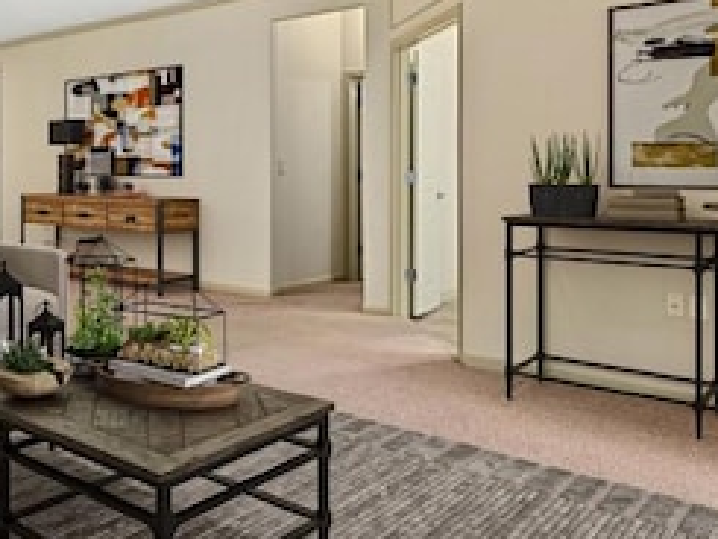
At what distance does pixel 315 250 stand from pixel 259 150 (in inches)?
44.6

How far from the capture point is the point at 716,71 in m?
3.90

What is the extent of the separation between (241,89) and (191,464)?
538cm

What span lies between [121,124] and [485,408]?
195 inches

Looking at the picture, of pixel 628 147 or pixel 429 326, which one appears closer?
pixel 628 147

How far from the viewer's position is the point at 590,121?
421 centimetres

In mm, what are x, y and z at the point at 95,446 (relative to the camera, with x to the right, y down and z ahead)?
(-625, 416, 1882)

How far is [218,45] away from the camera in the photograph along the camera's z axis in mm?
6872

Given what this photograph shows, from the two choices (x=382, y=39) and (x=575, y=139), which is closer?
(x=575, y=139)

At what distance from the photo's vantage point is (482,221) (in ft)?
15.0

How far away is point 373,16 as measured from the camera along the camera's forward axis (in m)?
6.07

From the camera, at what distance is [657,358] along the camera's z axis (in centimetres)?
421

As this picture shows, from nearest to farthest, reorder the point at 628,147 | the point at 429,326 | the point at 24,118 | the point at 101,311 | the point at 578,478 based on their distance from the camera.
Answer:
the point at 101,311, the point at 578,478, the point at 628,147, the point at 429,326, the point at 24,118

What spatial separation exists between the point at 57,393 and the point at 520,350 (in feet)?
9.23

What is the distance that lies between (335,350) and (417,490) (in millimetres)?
2145

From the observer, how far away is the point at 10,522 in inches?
83.1

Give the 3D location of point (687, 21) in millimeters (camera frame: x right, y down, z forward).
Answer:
(1385, -1111, 3936)

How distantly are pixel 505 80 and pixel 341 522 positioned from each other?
8.61 ft

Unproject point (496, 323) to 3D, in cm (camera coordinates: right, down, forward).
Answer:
(66, 26, 459)

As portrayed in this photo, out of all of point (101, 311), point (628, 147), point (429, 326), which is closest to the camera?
point (101, 311)

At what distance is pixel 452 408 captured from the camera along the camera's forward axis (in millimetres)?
3935

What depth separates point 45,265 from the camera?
13.9ft

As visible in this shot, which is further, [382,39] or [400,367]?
[382,39]
